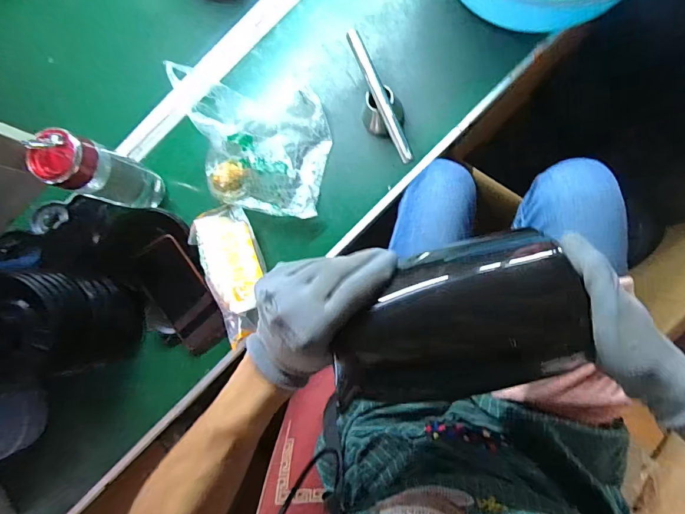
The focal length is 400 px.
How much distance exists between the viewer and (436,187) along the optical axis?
517mm

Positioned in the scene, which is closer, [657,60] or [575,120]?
[657,60]

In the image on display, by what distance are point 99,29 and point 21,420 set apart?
773 mm

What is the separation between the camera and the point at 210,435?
13.00 inches

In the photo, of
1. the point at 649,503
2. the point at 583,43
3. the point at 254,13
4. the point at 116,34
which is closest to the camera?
the point at 649,503

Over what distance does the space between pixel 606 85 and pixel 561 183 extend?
511 millimetres

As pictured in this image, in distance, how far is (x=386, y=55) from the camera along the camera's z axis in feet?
1.991

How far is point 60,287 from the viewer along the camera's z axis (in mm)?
524

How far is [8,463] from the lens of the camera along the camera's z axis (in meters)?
0.613

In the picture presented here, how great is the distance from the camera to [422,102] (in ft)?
2.014

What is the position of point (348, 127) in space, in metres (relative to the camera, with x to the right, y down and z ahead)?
(0.011, -0.198, 0.607)

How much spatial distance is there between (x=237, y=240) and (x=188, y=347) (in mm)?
179

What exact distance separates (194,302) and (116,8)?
0.709m

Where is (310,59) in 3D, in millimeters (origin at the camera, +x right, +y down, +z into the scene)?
(-49, -308, 627)

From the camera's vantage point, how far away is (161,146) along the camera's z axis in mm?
653

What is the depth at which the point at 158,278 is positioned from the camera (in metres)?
0.597

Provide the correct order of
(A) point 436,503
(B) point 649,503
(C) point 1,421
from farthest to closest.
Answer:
1. (C) point 1,421
2. (B) point 649,503
3. (A) point 436,503

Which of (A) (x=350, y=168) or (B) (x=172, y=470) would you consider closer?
(B) (x=172, y=470)

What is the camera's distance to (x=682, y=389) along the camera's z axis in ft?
0.823

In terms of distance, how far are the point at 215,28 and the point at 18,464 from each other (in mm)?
771

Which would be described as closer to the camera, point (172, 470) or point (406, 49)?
point (172, 470)

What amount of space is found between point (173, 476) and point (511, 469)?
13.15 inches

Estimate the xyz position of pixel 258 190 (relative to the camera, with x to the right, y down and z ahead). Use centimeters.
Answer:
(-11.9, -9.6, 58.6)
